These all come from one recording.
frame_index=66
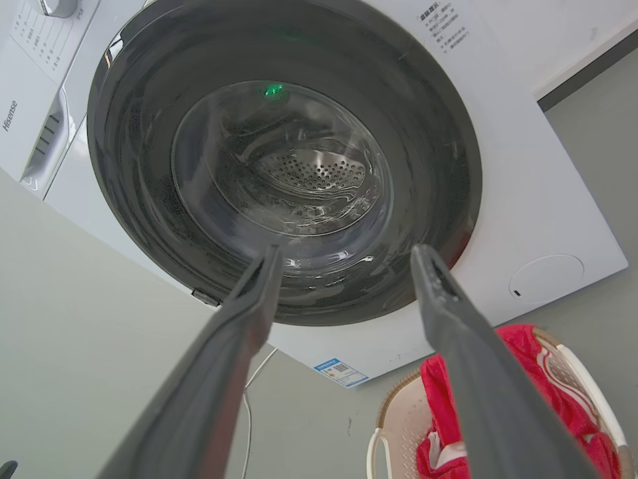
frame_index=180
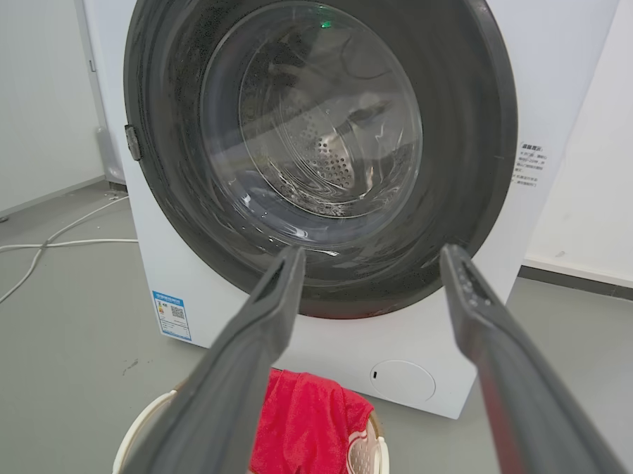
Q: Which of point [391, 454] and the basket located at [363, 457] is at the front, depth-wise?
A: The basket located at [363, 457].
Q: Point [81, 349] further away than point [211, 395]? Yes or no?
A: Yes.
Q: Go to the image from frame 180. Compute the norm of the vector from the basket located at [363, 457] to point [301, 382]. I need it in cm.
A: 13.7 centimetres.
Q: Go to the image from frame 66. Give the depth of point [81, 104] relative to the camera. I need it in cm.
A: 42.4 centimetres.
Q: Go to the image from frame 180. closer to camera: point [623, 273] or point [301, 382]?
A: Point [301, 382].
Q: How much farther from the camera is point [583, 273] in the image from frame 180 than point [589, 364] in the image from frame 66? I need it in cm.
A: 50.5 centimetres.
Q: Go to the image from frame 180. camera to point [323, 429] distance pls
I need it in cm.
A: 49.4 centimetres.
